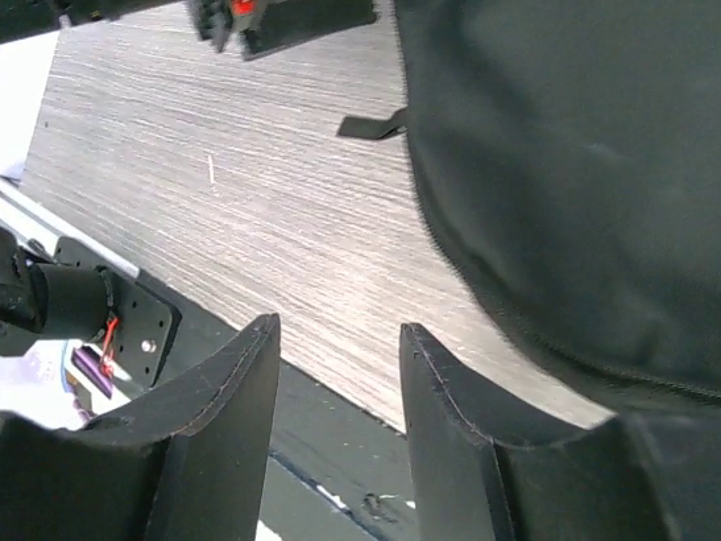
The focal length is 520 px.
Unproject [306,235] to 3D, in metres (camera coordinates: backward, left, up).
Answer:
(-0.341, 0.036, 0.023)

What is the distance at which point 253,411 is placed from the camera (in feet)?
0.36

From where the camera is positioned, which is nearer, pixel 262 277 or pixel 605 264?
pixel 605 264

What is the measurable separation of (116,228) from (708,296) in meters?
0.45

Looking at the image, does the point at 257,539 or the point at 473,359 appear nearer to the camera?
the point at 473,359

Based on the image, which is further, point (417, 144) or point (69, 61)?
point (69, 61)

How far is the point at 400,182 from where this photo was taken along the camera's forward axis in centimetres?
30.5

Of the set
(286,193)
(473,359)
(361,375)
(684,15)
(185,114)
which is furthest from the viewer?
(185,114)

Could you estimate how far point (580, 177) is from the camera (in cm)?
19.9

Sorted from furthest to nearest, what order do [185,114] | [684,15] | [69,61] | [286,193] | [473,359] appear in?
[69,61]
[185,114]
[286,193]
[473,359]
[684,15]

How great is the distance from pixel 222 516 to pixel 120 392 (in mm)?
401

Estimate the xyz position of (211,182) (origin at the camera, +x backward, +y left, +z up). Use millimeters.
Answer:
(-397, 116, 68)

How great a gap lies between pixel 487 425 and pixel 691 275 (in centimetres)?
14.1

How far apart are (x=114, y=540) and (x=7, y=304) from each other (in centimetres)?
36.3

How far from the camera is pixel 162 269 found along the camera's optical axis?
423 millimetres

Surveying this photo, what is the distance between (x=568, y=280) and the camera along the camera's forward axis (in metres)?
0.20

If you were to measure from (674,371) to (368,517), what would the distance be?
0.19 meters

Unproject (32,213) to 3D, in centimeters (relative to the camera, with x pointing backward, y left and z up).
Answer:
(-55.8, 36.4, 6.4)

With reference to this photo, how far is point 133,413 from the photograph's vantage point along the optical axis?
8.0 cm

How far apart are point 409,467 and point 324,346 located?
8.8 cm

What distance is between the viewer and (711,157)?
182 mm

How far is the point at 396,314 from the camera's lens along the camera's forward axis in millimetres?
299

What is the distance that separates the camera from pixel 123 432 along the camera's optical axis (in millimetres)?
69
